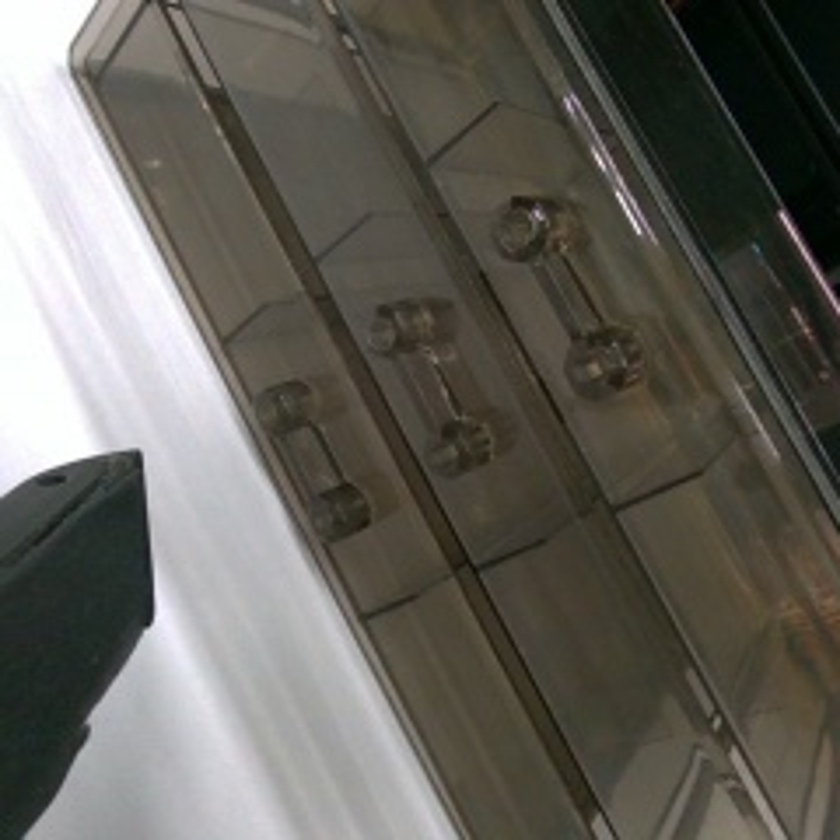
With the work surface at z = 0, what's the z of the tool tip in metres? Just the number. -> 0.073
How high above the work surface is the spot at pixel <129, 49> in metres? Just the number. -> 0.020
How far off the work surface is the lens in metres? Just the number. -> 0.135
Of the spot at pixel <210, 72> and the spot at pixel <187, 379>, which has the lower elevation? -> spot at pixel <187, 379>
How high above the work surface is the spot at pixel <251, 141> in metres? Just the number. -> 0.038
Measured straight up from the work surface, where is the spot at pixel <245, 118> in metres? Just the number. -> 0.039
